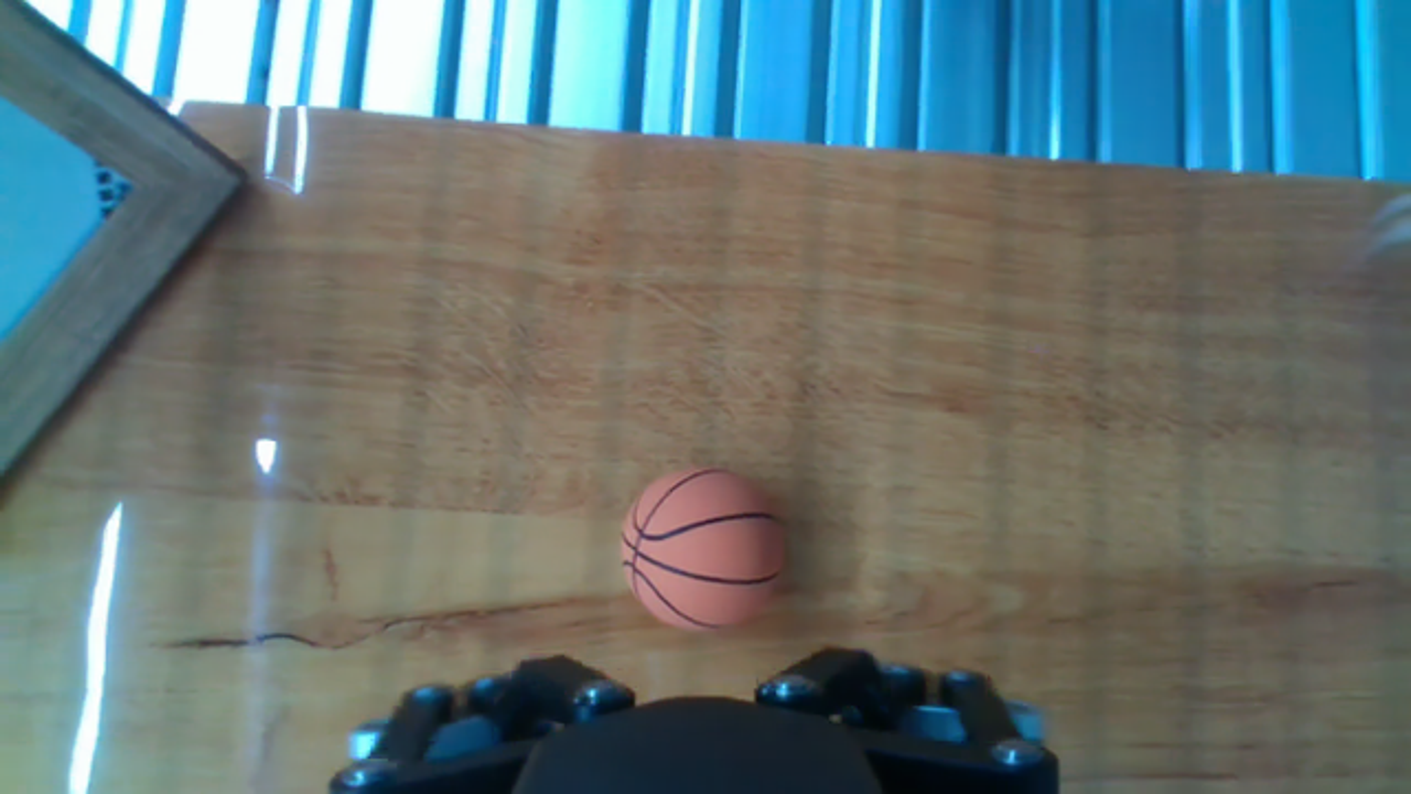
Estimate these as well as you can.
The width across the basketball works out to 5.8 centimetres.
